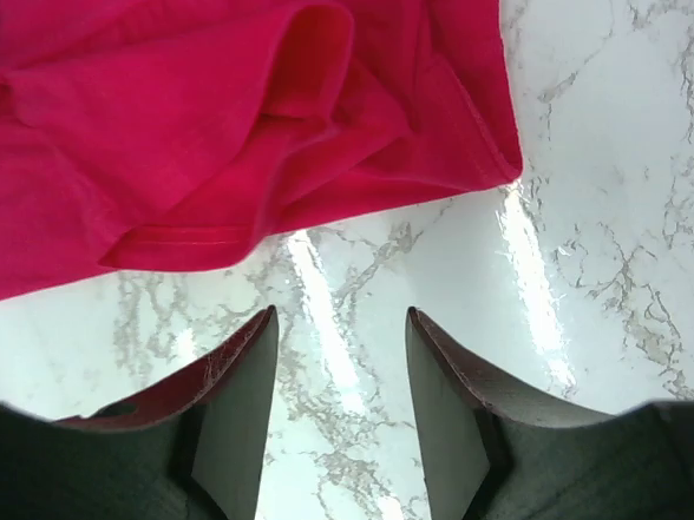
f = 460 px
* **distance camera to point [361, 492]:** 10 inches.
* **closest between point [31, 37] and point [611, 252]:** Point [611, 252].
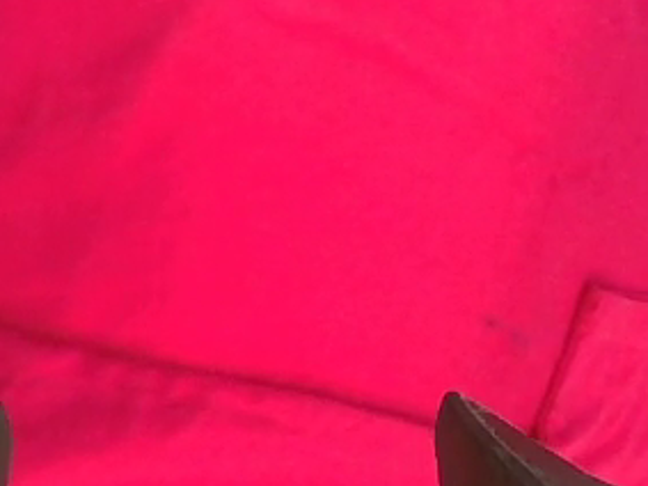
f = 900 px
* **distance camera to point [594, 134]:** 17 inches.
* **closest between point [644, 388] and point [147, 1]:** Point [147, 1].
